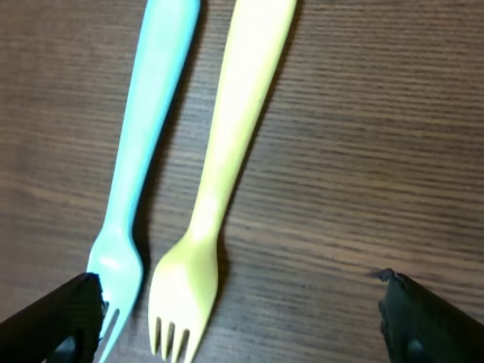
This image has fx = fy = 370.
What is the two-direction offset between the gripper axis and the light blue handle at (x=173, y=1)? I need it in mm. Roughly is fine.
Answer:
Left: 27 millimetres and up: 66 millimetres.
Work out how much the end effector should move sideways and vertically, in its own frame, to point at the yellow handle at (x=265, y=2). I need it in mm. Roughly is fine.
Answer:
Right: 8 millimetres and up: 66 millimetres.
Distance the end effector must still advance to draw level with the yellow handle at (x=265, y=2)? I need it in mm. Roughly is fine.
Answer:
71 millimetres.
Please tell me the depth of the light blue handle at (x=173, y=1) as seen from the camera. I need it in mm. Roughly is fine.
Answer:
139 millimetres.
